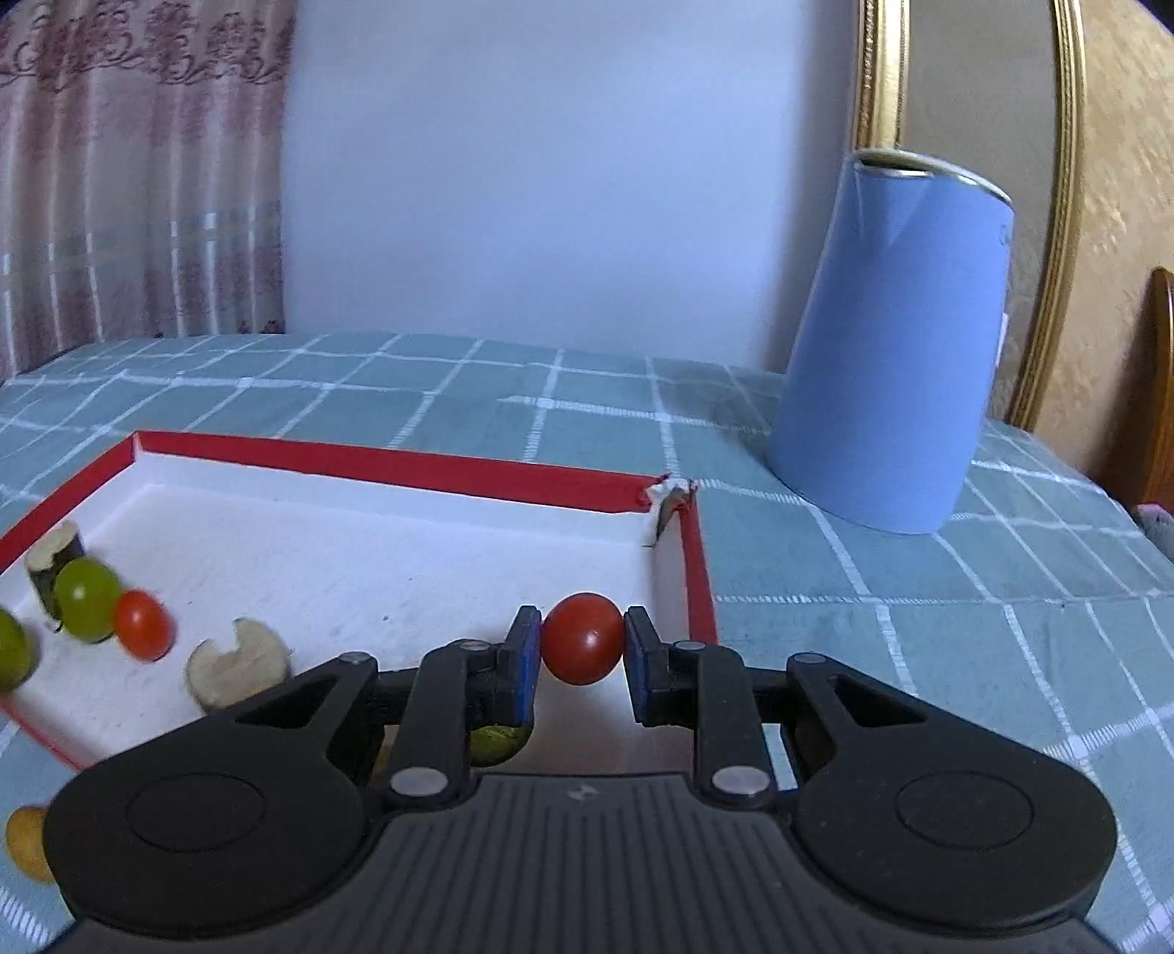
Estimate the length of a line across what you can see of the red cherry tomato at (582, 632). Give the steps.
Real span: about 2.3 cm
Opposite edges: (582, 592), (582, 685)
Apparent span = 685 - 592 = 93 px
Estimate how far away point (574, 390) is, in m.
0.459
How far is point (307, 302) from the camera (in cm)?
116.1
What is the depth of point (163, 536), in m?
0.224
